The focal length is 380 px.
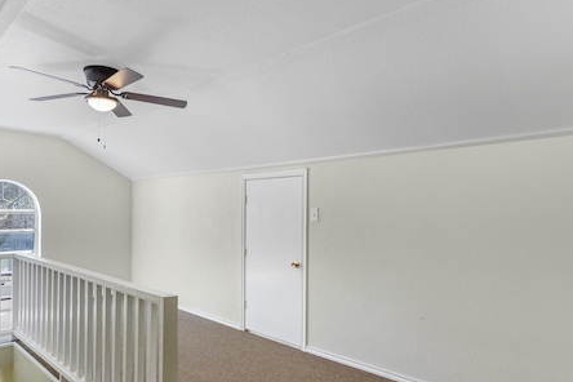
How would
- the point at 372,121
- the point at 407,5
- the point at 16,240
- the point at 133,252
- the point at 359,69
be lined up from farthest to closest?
1. the point at 133,252
2. the point at 16,240
3. the point at 372,121
4. the point at 359,69
5. the point at 407,5

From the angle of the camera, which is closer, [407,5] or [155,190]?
[407,5]

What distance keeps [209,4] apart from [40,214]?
15.3ft

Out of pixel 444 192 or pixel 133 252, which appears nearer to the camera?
pixel 444 192

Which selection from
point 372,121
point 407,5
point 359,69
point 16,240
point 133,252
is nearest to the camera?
point 407,5

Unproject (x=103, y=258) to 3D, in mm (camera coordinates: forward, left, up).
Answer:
(5791, 3009, -1115)

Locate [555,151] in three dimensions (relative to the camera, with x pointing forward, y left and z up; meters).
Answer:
(2.76, -1.77, 0.25)

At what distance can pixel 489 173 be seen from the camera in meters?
2.99

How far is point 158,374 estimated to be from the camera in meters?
1.88

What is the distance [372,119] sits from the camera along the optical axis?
3.13m

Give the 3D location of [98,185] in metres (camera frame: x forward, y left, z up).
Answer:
(5.82, 3.07, 0.09)

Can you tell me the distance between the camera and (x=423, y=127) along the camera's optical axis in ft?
10.1

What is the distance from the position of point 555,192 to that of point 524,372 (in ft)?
4.12

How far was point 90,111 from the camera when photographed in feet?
13.1

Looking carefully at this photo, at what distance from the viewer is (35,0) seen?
1894 millimetres

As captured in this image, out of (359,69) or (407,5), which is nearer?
(407,5)

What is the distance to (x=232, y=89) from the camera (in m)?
3.22

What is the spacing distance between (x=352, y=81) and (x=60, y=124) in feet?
12.4

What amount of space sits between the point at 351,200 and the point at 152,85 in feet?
6.82

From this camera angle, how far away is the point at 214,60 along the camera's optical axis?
106 inches

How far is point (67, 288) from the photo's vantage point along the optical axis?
8.60 ft

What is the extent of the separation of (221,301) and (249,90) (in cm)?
280

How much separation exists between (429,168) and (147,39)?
7.73ft
